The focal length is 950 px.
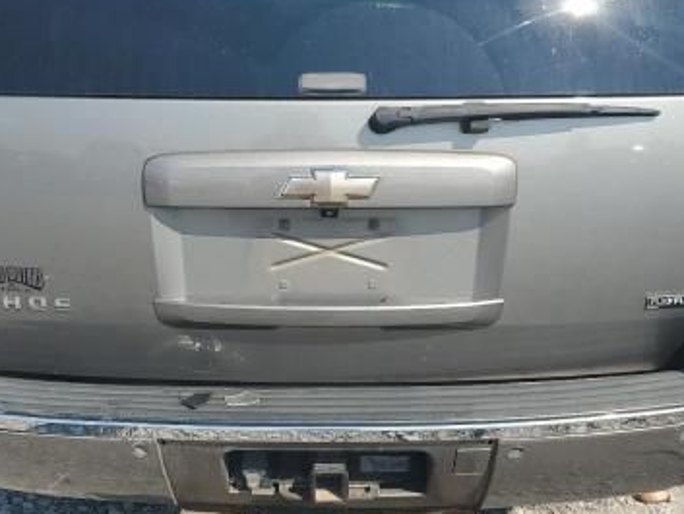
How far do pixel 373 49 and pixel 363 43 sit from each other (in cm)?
3

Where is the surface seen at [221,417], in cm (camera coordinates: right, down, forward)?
(-28, 38, 226)

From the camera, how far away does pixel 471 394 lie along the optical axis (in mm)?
2412

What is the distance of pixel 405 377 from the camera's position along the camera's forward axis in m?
2.44

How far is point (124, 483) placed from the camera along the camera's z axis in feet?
7.66

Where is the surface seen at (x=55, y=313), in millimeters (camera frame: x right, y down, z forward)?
(-709, 138, 2336)

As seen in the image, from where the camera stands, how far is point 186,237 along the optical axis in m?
2.27

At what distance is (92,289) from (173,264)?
0.70ft

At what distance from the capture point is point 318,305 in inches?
91.0

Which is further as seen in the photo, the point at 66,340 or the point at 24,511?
the point at 24,511

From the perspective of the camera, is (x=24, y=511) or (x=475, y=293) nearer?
(x=475, y=293)

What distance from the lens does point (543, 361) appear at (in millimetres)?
2448

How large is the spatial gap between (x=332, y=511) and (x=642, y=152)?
1156 mm

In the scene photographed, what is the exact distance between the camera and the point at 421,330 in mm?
2378

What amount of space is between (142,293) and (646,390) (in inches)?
50.0

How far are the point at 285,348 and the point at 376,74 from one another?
0.71 metres

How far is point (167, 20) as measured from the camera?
7.55 feet

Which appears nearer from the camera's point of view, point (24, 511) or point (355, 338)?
point (355, 338)

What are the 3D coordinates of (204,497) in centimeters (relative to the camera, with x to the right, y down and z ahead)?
(-34, 59, 236)

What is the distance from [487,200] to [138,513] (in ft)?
6.09

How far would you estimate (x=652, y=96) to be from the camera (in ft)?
7.63
